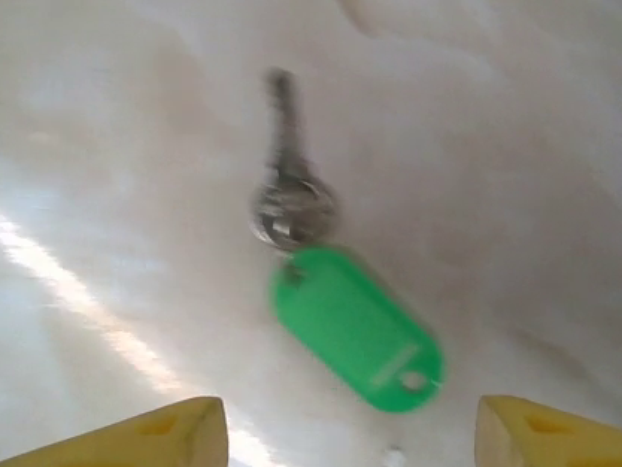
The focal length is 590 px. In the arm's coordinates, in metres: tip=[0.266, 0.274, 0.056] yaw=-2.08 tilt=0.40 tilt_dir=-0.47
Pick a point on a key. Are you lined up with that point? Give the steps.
Key: at (346, 320)
Where the gripper would land: (354, 342)
Gap right in the image ≈ -0.002 m
Gap up in the image ≈ 0.005 m
Image right, in the arm's axes = (cos(yaw), sin(yaw)) = (cos(-2.08), sin(-2.08)) = (-0.487, -0.873)
Image up, in the arm's axes = (-sin(yaw), cos(yaw)) = (0.873, -0.487)
Move = gap right × image right + gap up × image up = -0.002 × (-0.487, -0.873) + 0.005 × (0.873, -0.487) = (0.005, -0.001) m
Goal = tip + move = (0.266, 0.274) + (0.005, -0.001) = (0.271, 0.273) m
Distance to move = √(0.005² + (-0.001)²) = 0.005 m
Lined up (within 0.02 m)? 0.005 < 0.02, so yes
